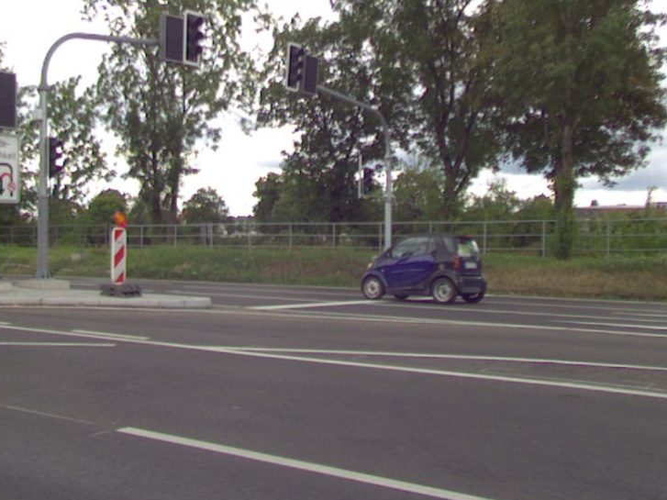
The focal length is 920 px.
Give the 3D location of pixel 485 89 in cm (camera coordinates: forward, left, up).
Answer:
(3372, -543, 567)

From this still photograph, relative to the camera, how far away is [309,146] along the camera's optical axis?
39.1 meters

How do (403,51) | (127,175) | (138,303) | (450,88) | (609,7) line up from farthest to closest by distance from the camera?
(127,175)
(450,88)
(403,51)
(609,7)
(138,303)

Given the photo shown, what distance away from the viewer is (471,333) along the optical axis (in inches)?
518

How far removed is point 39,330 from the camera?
40.9 ft

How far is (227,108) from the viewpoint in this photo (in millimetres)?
47793

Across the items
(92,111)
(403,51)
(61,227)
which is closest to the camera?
(403,51)

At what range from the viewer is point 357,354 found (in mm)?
10183

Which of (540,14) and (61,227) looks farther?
(61,227)

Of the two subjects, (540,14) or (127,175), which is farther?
(127,175)

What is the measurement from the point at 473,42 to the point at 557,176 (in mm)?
5735

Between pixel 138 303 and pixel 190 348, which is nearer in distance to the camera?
pixel 190 348

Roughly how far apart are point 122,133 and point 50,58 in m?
27.8

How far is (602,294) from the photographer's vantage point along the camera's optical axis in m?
25.4

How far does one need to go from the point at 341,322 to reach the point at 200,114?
116ft

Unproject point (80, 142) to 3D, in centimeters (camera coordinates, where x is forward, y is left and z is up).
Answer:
(5181, 1474, 608)

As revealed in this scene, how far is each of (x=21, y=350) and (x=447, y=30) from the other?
2780cm

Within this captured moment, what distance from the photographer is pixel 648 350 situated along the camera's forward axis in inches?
440

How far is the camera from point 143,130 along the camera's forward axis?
45.4 m

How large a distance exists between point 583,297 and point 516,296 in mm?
6459

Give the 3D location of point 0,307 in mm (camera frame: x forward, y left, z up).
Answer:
(16372, 6137, -1053)

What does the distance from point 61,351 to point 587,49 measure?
2115cm

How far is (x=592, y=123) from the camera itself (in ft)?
109
